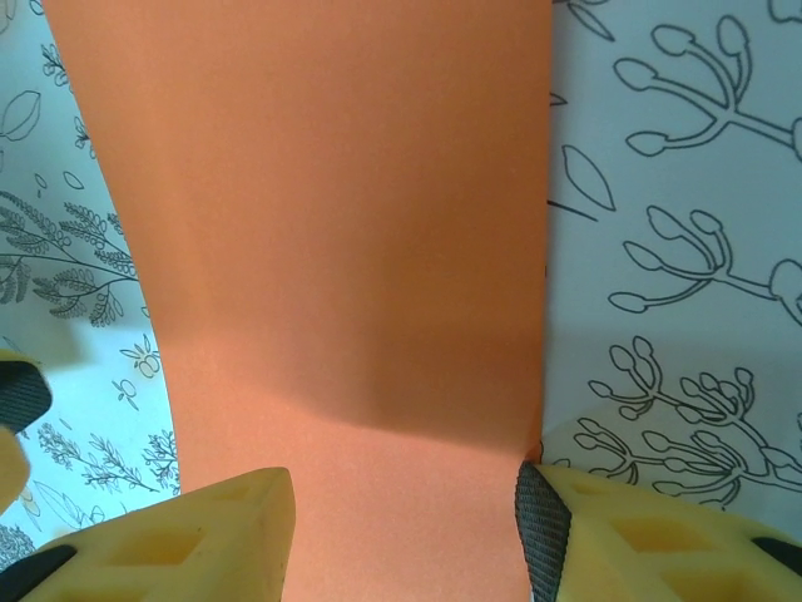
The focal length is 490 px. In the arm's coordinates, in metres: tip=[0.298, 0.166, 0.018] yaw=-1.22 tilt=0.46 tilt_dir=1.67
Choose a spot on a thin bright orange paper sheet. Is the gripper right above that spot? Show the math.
Thin bright orange paper sheet: pixel (323, 168)
Spot straight below the gripper: (427, 462)
Gap right in the image ≈ -0.019 m
Gap up in the image ≈ 0.058 m
Image right, in the arm's axes = (cos(yaw), sin(yaw)) = (cos(-1.22), sin(-1.22)) = (0.344, -0.939)
Image up, in the arm's axes = (-sin(yaw), cos(yaw)) = (0.939, 0.344)
Move = gap right * image right + gap up * image up = -0.019 * (0.344, -0.939) + 0.058 * (0.939, 0.344) = (0.048, 0.038) m
New position = tip + move = (0.298, 0.166) + (0.048, 0.038) = (0.346, 0.204) m
Length of the move = sqrt(0.048^2 + 0.038^2) = 0.061 m
Lined up (within 0.02 m)? 0.061 >= 0.02, so no
